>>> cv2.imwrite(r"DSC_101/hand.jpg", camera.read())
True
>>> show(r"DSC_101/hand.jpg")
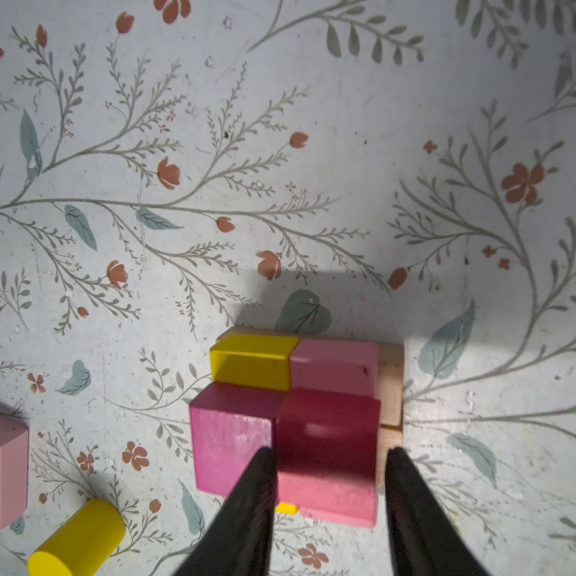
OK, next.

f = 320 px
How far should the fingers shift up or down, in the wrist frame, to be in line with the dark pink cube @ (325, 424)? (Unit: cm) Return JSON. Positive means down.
{"down_cm": -1.1}
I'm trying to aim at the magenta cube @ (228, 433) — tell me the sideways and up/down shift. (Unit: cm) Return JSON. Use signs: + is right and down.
{"right_cm": -3.1, "down_cm": -0.2}
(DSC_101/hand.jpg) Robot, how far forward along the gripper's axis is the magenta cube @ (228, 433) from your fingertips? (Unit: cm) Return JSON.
{"value_cm": 0.9}
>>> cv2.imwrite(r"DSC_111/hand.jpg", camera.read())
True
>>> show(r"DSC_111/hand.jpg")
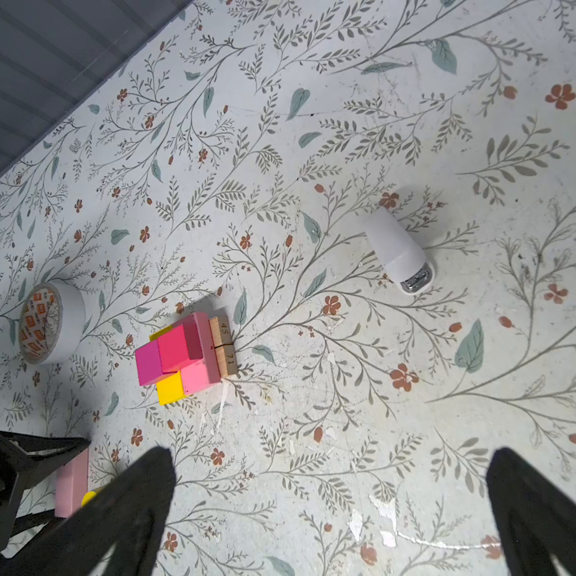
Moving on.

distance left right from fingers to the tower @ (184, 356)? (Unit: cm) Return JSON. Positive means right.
{"right_cm": -11.5}
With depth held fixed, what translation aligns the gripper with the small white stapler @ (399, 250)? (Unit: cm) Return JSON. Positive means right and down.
{"right_cm": 4.3, "down_cm": -1.4}
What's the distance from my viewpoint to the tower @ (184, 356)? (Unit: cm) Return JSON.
{"value_cm": 25.8}
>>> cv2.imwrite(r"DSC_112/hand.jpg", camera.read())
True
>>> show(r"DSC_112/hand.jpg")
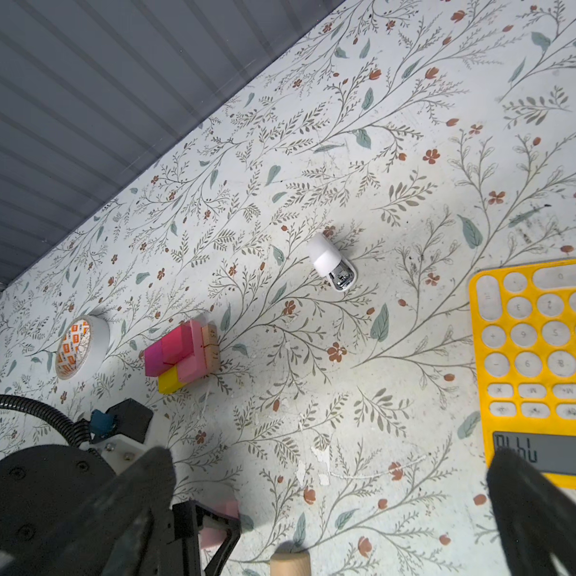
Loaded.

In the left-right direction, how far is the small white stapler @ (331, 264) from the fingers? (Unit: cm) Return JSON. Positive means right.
{"right_cm": 0.3}
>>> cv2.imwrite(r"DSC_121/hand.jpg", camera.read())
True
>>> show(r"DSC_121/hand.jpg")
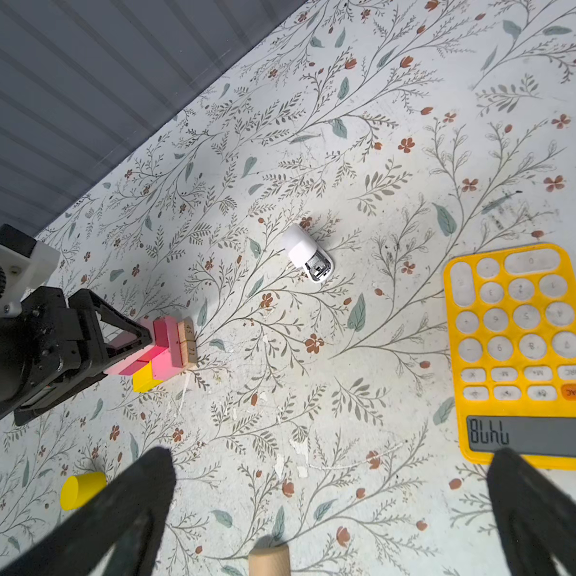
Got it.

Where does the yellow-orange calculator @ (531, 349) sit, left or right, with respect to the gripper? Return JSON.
{"value": "right"}
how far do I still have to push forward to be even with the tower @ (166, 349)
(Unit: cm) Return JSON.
{"value_cm": 21.8}
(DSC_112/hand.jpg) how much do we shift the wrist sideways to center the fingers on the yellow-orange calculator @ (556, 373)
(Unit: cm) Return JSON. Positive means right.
{"right_cm": 15.1}
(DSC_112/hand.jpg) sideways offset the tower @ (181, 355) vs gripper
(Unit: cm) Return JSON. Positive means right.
{"right_cm": -16.1}
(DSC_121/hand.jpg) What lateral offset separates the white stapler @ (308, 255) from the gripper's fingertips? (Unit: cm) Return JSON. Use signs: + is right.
{"right_cm": -1.8}
